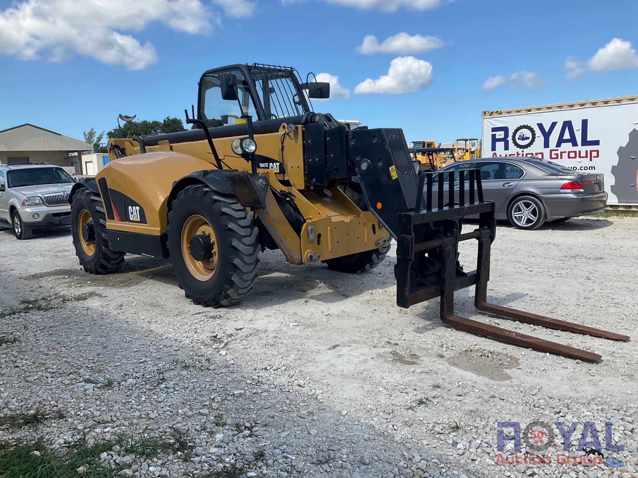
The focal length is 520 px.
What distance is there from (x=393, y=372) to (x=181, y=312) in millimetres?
2681

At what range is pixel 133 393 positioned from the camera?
12.1ft

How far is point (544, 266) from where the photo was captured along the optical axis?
753cm

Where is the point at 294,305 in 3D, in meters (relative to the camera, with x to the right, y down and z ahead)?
(-0.28, 0.74, 5.76)

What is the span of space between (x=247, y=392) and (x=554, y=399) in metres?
2.08

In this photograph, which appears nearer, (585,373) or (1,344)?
(585,373)

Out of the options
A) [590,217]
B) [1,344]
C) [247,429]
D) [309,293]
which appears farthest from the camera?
[590,217]

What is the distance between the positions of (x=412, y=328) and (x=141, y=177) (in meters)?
3.77

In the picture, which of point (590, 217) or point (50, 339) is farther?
point (590, 217)

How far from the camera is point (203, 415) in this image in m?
3.36

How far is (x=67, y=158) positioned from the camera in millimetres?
48875

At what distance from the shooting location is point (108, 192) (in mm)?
7016

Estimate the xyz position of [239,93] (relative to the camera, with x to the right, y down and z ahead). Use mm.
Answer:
(-975, -1781, 6309)

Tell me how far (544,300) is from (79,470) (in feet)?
15.9

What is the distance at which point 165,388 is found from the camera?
3.76 m

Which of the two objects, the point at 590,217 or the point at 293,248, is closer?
the point at 293,248

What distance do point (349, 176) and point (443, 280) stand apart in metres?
1.58

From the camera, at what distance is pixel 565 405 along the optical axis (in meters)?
3.33

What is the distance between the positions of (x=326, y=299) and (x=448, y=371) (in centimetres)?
226

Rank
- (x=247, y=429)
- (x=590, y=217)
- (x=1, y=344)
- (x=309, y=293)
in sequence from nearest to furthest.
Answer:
(x=247, y=429)
(x=1, y=344)
(x=309, y=293)
(x=590, y=217)

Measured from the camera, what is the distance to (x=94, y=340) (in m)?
4.82

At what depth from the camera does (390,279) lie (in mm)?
6855

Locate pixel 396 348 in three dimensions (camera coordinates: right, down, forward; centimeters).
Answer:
(67, 93, 441)
